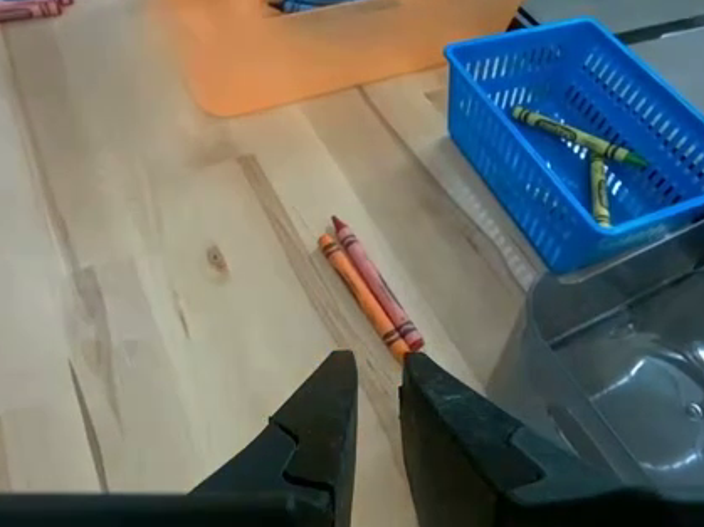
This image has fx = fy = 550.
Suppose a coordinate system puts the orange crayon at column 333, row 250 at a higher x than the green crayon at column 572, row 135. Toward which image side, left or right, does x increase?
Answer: Left
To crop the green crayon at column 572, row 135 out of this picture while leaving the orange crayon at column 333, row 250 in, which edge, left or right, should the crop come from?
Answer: Right
